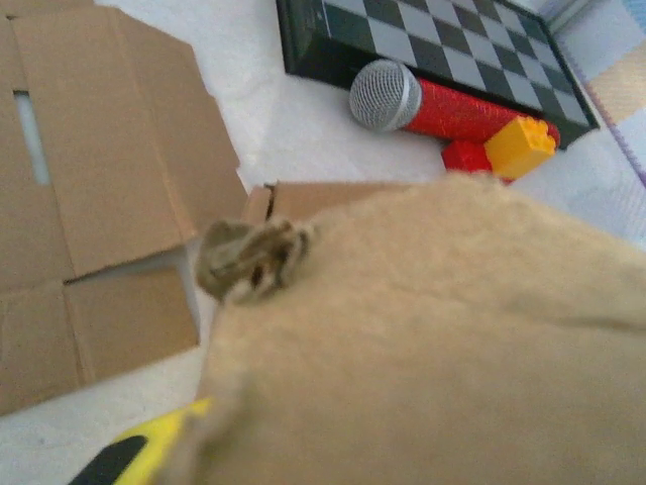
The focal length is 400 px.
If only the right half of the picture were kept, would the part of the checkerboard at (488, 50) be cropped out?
no
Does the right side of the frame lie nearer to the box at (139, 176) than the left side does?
no
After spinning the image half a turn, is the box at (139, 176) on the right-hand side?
yes
